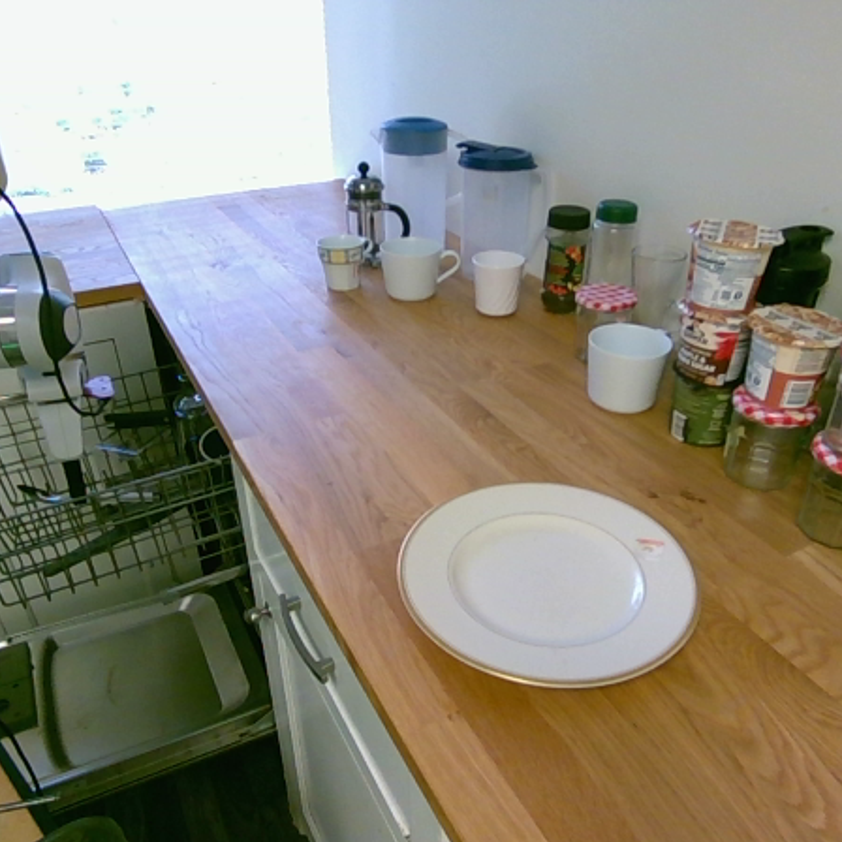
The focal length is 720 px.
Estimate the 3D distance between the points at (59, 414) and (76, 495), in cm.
17.3
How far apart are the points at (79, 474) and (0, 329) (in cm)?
26.8
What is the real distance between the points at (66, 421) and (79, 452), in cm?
4.3
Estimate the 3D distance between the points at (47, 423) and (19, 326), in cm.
13.9
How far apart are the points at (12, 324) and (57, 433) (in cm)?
15.4
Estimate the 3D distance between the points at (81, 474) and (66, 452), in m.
0.110
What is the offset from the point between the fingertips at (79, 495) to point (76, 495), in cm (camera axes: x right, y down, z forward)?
0.0, -0.1, -1.1
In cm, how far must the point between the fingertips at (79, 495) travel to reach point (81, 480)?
3.2
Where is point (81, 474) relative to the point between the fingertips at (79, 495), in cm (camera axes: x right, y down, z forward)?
1.4, -3.1, -2.3
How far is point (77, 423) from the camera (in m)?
0.934
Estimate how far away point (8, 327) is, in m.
0.832
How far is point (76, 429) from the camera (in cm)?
93.3
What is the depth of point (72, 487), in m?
1.041
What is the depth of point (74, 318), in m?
0.904
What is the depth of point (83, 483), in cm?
104.5
